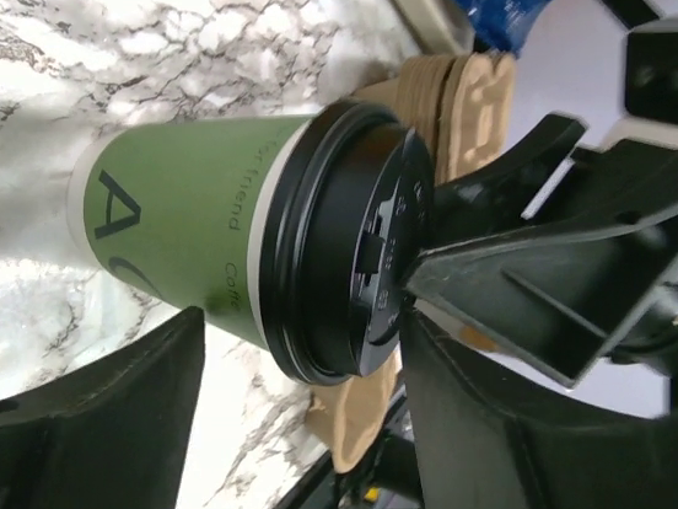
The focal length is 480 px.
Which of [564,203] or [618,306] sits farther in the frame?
[564,203]

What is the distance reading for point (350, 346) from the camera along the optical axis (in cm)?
12.5

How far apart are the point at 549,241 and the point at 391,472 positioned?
17.22 inches

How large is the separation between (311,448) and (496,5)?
40.6cm

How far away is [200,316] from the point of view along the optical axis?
5.47 inches

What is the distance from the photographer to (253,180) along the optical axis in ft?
0.414

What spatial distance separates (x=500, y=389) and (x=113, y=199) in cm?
13.2

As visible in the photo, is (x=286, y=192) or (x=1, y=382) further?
(x=1, y=382)

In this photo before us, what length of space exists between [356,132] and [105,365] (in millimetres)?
84

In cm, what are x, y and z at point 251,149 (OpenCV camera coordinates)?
(-2.4, -2.9, 13.3)

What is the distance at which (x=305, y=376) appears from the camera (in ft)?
0.453

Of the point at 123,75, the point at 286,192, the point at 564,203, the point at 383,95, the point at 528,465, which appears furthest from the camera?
the point at 383,95

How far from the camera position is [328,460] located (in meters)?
0.460

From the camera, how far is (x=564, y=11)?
0.639 metres

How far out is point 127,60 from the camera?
188mm

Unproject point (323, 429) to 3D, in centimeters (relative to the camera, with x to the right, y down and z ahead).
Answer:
(-1.2, 13.8, 37.7)

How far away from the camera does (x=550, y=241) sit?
0.168 meters

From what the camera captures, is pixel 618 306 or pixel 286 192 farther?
pixel 618 306

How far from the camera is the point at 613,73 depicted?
62.7cm

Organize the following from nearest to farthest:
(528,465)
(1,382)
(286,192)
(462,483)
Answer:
(528,465), (462,483), (286,192), (1,382)

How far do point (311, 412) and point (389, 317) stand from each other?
25.9cm

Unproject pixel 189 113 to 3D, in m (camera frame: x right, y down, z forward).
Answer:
(-0.070, -0.066, 0.222)

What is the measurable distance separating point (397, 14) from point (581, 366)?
13.05 inches
